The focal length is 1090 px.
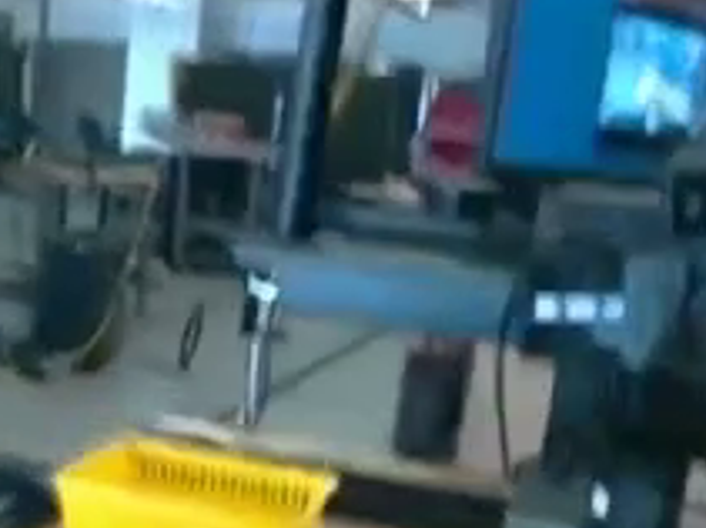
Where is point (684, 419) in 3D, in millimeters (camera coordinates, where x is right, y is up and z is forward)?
(205, -100, 718)

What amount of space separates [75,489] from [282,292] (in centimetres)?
60.0

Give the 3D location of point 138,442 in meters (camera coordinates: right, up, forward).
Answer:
(-0.145, -0.120, 0.715)

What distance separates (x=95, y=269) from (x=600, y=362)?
3990mm

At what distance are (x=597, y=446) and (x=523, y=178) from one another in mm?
366

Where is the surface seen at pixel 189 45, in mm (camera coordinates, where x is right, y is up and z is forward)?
(-805, 1050, 5326)

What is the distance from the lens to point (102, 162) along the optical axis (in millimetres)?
5246

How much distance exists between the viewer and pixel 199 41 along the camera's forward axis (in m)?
5.323

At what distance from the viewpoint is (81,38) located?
533.9cm

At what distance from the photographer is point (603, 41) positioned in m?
1.101

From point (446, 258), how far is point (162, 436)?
43.0cm

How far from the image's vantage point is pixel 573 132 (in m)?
1.083

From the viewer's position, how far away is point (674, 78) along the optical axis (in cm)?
119.4

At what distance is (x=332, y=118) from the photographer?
1225 mm

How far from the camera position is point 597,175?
3.661 feet

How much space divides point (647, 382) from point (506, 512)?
0.140 metres

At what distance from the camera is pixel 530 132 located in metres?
1.037
